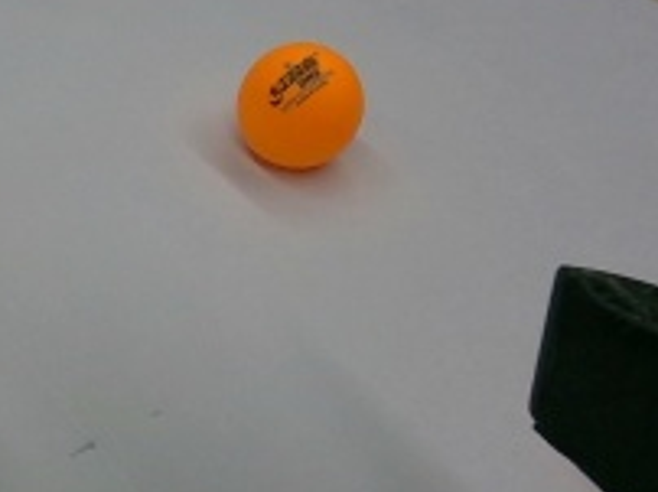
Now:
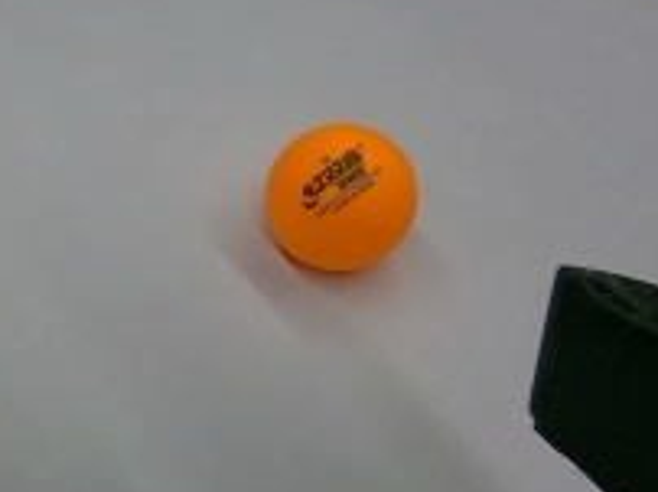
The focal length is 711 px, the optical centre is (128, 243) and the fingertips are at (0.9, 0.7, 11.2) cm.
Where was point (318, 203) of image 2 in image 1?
[282, 100]
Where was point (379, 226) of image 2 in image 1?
[332, 122]
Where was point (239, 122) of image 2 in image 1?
[209, 62]
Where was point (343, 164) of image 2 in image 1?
[302, 68]
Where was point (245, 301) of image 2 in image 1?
[222, 190]
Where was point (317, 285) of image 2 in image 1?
[281, 179]
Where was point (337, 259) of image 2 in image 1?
[297, 154]
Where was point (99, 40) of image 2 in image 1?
[85, 0]
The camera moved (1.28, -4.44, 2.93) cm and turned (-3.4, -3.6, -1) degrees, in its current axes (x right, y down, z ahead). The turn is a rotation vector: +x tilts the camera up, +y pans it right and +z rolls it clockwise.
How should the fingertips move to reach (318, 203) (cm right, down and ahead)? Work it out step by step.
Match in image 1: (282, 100)
Lens distortion: small
Without the rotation = (282, 100) rotated by (3.4, 3.6, 1) degrees = (335, 56)
Disparity in y = 56 - 203 = -147 px
Pixels from centre = 56 - 243 = -187 px
Depth = (focal length * move down - pixels from centre * move ahead) / disparity = (711 * (-4.44) - (-187) * 2.93) / (-147) = (-3156.84 - (-547.91)) / (-147) = -2608.93 / (-147) = 17.7 cm
Right of the camera = (x - centre x) * depth / focal length = (318 - 128) * 17.7 / 711 = 4.7 cm
Down from the camera = (y - centre y) * depth / focal length = (203 - 243) * 17.7 / 711 = -1.0 cm
Offset = (right, down, depth) - fingertips = (4.7, -1.0, 17.7) - (0.9, 0.7, 11.2) = (3.8, -1.7, 6.5) cm
Between the fingers? no
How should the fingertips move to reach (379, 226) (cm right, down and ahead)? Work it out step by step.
Match in image 1: (332, 122)
Lens distortion: small
Without the rotation = (332, 122) rotated by (3.4, 3.6, 1) degrees = (387, 79)
Disparity in y = 79 - 226 = -147 px
Pixels from centre = 79 - 243 = -164 px
Depth = (focal length * move down - pixels from centre * move ahead) / disparity = (711 * (-4.44) - (-164) * 2.93) / (-147) = (-3156.84 - (-480.52)) / (-147) = -2676.32 / (-147) = 18.2 cm
Right of the camera = (x - centre x) * depth / focal length = (379 - 128) * 18.2 / 711 = 6.4 cm
Down from the camera = (y - centre y) * depth / focal length = (226 - 243) * 18.2 / 711 = -0.4 cm
Offset = (right, down, depth) - fingertips = (6.4, -0.4, 18.2) - (0.9, 0.7, 11.2) = (5.5, -1.1, 7.0) cm
Between the fingers? no
